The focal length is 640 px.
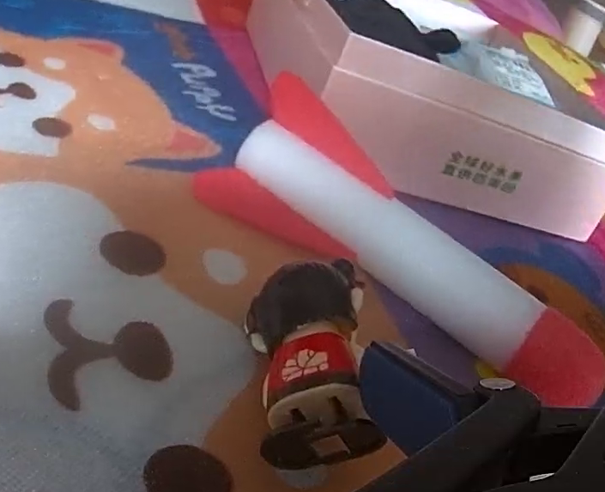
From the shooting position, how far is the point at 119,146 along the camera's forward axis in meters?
0.256

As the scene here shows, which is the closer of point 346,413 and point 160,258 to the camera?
point 346,413

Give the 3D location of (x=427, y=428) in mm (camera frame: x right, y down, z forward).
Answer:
(24, 34, 116)

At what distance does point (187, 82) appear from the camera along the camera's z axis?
331 millimetres

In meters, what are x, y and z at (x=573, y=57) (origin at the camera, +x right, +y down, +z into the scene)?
(0.354, -0.223, 0.740)

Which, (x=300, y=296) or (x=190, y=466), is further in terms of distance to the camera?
(x=300, y=296)

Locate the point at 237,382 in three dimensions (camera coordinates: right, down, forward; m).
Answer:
(-0.018, 0.040, 0.183)

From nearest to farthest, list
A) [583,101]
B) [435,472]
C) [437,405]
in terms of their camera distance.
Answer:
1. [435,472]
2. [437,405]
3. [583,101]

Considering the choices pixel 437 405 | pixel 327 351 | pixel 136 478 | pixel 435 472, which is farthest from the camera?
pixel 327 351

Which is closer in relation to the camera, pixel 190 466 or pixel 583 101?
pixel 190 466

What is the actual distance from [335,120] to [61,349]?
149 millimetres

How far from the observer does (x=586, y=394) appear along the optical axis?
0.207 metres

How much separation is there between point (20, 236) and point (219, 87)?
17.6cm

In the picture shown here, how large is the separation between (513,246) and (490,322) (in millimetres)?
115

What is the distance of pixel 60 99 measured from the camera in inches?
10.58

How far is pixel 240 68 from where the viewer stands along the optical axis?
1.229ft

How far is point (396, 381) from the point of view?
0.127 m

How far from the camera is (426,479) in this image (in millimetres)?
78

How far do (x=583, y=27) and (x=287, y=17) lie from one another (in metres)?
0.855

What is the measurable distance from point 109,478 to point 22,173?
0.125 meters

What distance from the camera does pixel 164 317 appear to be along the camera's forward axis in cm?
19.2

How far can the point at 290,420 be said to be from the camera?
0.531 ft

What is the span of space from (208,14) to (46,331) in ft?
1.060
